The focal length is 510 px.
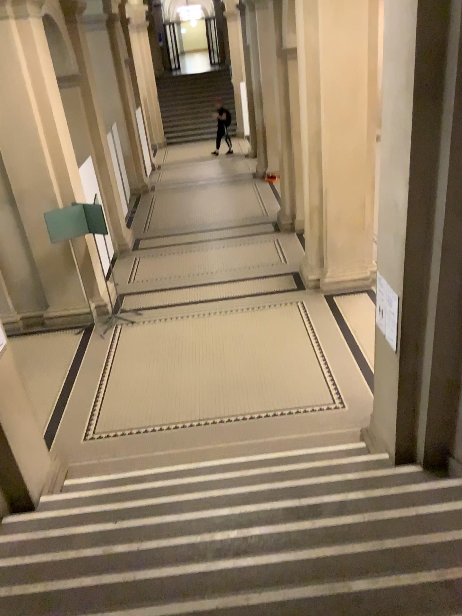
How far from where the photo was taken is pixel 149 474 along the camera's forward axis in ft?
14.8

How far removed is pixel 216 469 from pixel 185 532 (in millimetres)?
1179

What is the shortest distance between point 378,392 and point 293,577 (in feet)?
5.92

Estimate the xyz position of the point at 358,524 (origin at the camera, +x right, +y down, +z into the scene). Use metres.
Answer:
(0.78, 1.35, 3.10)

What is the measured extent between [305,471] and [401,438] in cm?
82

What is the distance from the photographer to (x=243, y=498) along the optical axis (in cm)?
375

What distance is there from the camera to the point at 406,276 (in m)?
3.42

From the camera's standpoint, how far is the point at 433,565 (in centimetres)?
262

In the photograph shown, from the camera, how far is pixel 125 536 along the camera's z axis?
338 cm

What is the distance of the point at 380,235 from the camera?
3590 millimetres

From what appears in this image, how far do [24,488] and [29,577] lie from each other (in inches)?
44.7

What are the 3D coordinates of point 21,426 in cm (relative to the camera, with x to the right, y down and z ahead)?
(-161, 96, 395)

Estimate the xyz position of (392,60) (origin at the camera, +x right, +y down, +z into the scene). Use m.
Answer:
(0.93, -1.39, 2.94)

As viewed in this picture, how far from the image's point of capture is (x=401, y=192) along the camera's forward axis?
3260 millimetres

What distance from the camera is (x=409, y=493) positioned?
3504 millimetres

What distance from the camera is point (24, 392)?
4188 mm
